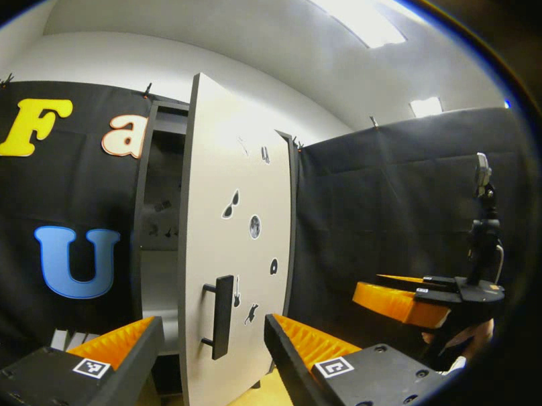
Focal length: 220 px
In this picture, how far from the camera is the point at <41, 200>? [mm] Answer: Approx. 421 millimetres
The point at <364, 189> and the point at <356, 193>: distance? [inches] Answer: Approx. 2.3 inches
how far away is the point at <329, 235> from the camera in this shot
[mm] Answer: Approx. 1249 millimetres
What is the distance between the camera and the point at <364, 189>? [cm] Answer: Approx. 116.6 centimetres
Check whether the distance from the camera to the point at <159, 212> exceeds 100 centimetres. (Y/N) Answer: N
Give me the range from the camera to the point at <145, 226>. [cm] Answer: Approx. 60.2 centimetres
